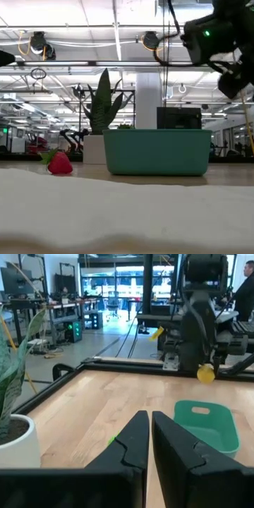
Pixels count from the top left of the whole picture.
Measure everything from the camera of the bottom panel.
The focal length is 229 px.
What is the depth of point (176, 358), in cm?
84.7
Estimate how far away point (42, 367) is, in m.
3.383
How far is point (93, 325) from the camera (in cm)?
498.4
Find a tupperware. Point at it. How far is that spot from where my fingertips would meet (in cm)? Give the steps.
Where the fingertips would meet: at (152, 423), depth ≈ 11.0 cm
Tupperware: at (207, 427), depth ≈ 45.5 cm
Forward = object depth − fingertip depth = 45.5 − 11.0 = 34.5 cm
Right of the fingertips ≈ 14.2 cm
Down from the fingertips ≈ 6.9 cm
Total distance = √(forward² + right² + down²) = √(34.5² + 14.2² + 6.9²) = 37.9 cm
